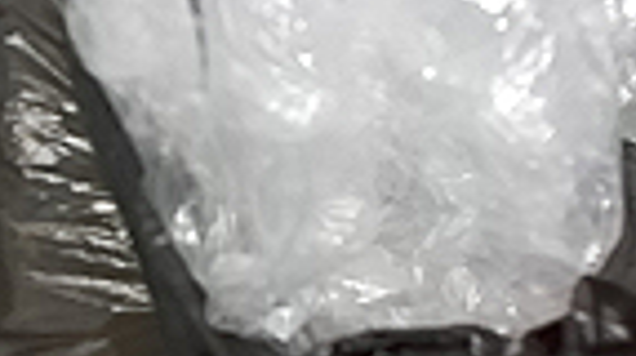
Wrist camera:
Give me the range from the camera to point (424, 304). (in centimeters)
Answer: ~14.8cm
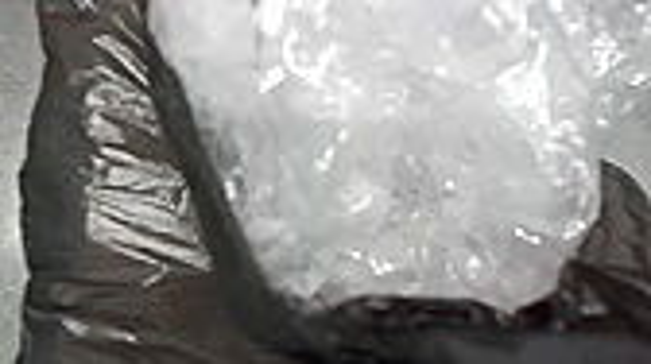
Give me the range from the camera to point (141, 180). (in centimeters)
Answer: ~15.6cm
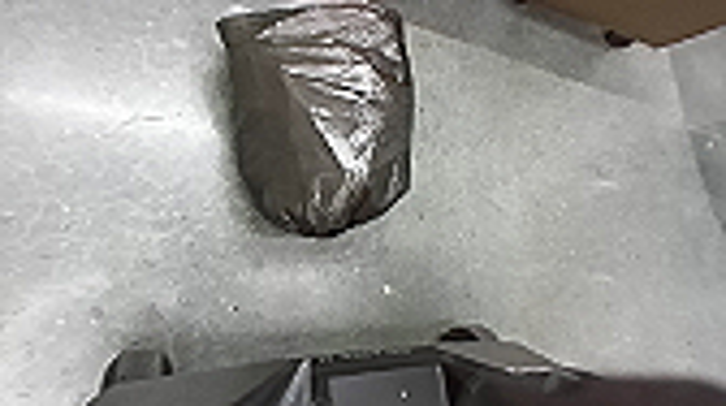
Give me the range from the camera to the pale grey floor at (568, 205). (in centimeters)
Answer: ~110.2cm
